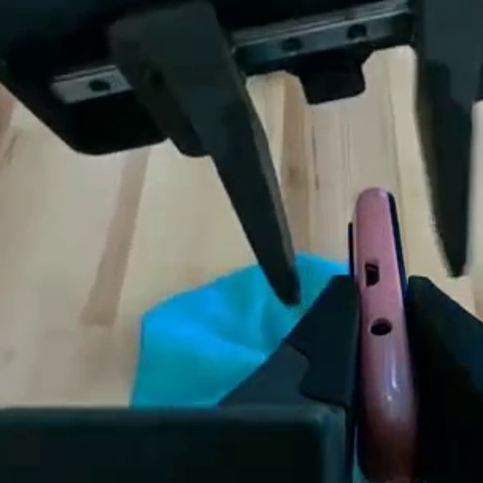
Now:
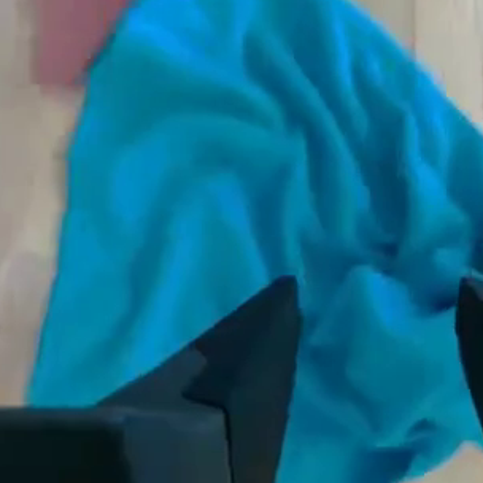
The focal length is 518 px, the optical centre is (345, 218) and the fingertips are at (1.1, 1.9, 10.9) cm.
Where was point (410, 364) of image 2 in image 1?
out of view
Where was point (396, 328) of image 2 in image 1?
out of view
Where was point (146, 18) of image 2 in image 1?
[171, 317]
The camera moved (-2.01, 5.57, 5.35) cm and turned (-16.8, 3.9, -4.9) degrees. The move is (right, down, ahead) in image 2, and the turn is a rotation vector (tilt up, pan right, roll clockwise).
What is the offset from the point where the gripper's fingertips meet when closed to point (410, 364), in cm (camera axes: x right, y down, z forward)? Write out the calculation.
Same point in image 1: out of view, so can't triangulate
Depth ≈ 20.7 cm
Right of the camera = (x − centre x) × depth / focal length = (410 − 345) × 20.7 / 518 = 2.6 cm
Down from the camera = (y − centre y) × depth / focal length = (364 − 218) × 20.7 / 518 = 5.8 cm
From the fingertips = (right, down, depth) − fingertips = (2.6, 5.8, 20.7) − (1.1, 1.9, 10.9) = (1.5, 3.9, 9.8) cm
Would closing now pinch that exact spot? no
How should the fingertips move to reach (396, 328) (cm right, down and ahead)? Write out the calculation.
Same point in image 1: out of view, so can't triangulate
Depth ≈ 21.1 cm
Right of the camera = (x − centre x) × depth / focal length = (396 − 345) × 21.1 / 518 = 2.1 cm
Down from the camera = (y − centre y) × depth / focal length = (328 − 218) × 21.1 / 518 = 4.5 cm
From the fingertips = (right, down, depth) − fingertips = (2.1, 4.5, 21.1) − (1.1, 1.9, 10.9) = (1.0, 2.6, 10.2) cm
Would closing now pinch that exact spot? no
